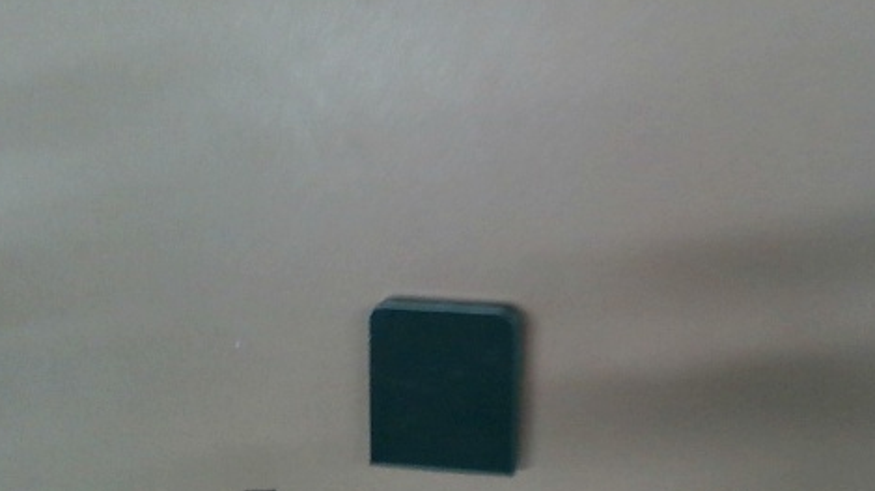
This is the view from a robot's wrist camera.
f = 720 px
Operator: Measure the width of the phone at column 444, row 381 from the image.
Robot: 7.6 cm
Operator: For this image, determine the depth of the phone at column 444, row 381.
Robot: 34.3 cm
